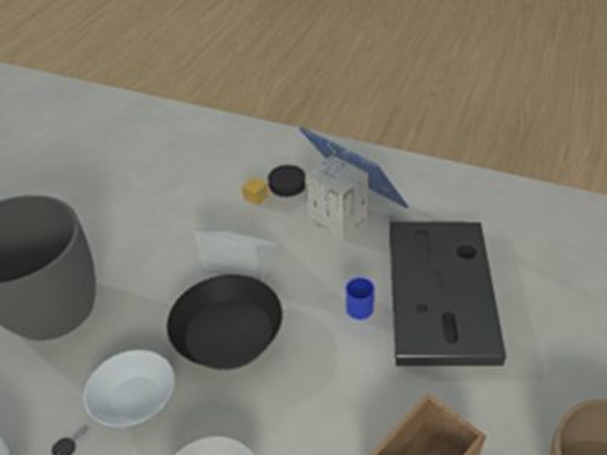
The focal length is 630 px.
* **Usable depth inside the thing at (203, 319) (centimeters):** 3
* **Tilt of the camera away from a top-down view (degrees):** 45
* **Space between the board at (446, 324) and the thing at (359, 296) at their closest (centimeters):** 2
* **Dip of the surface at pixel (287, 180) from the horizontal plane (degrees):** 1
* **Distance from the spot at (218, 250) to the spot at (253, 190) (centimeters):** 12
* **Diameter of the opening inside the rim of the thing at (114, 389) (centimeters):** 8
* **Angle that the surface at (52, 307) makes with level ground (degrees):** 83
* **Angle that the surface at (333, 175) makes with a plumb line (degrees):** 90
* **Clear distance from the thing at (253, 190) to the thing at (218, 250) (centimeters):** 5
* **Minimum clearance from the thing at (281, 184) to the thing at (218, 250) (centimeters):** 8
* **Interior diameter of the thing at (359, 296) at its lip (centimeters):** 3
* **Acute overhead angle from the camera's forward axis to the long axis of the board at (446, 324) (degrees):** 7
